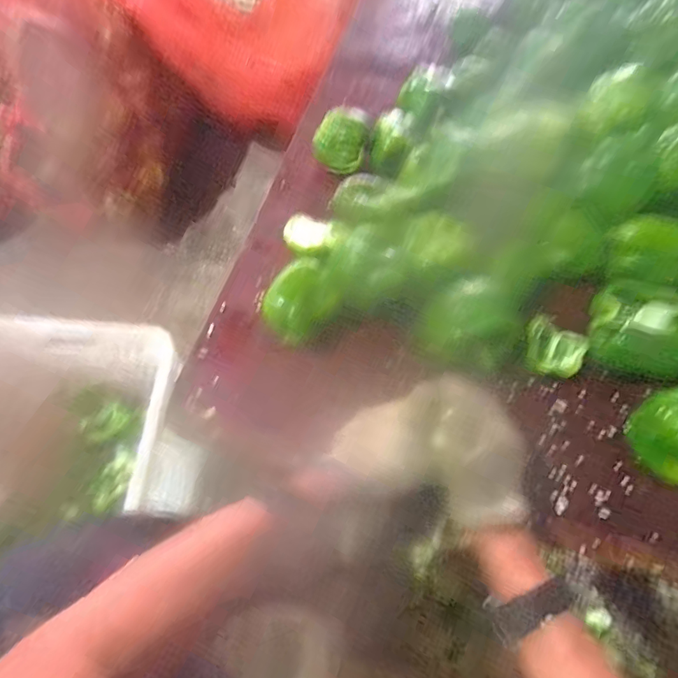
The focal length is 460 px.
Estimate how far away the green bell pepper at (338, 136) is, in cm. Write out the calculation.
Endpoints: (342, 105), (342, 176)
Physical span ≈ 9.9 cm
Span in the image = 176 − 105 = 71 px
Distance = focal length × physical span ÷ span in the image = 460 × 9.9 ÷ 71 = 64.1 cm
